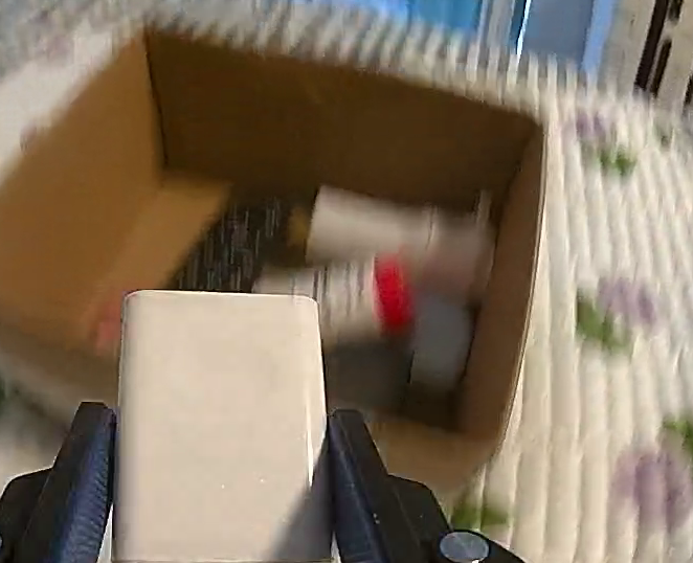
Query: distance the open cardboard box at 520,286 and the white plug charger at 222,422
I need it in mm.
Result: ~170 millimetres.
Query: Tell me the distance from the viewpoint to the white plug charger at 222,422. I need it in mm.
Result: ~112 millimetres.
Query: Please tell me whether the open cardboard box at 520,286 or pixel 604,329 is farther from the camera.
Result: Pixel 604,329.
Query: depth from camera for pixel 400,234
I need it in mm.
Result: ~332 millimetres.
Query: what is distance between pixel 158,85 and pixel 341,248
I need it in mm.
Result: ~139 millimetres.
Query: Farther one, pixel 341,248 or pixel 612,70?
Result: Pixel 612,70.
Query: camera to pixel 642,381 distance pls
I need it in mm.
Result: ~316 millimetres.
Query: From where this photo was taken, how far away is pixel 336,143? I need it in mm.
Result: ~350 millimetres.
